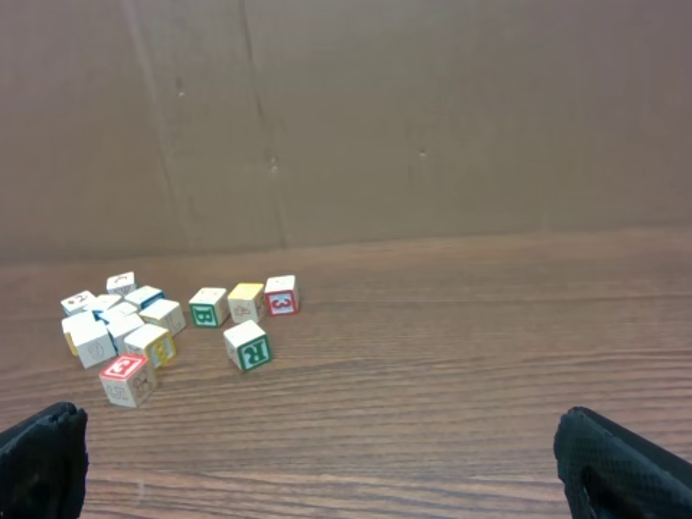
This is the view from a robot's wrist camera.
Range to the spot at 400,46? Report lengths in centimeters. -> 53.0 cm.
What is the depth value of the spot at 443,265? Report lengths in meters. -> 0.548 m.
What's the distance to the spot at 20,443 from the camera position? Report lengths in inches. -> 2.8 in.
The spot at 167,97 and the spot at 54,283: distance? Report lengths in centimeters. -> 30.4 cm.
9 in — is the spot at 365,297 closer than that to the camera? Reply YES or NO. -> NO.
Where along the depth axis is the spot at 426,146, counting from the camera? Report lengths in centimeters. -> 57.4 cm.
